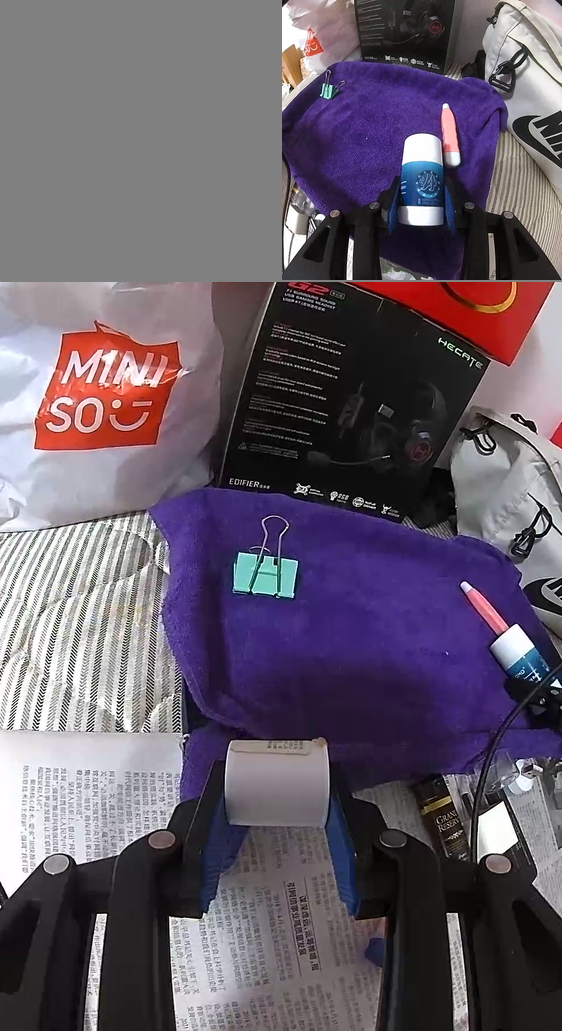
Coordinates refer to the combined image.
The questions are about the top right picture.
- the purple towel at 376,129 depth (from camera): 16 centimeters
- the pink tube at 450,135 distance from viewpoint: 14 centimeters
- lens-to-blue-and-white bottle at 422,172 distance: 10 centimeters
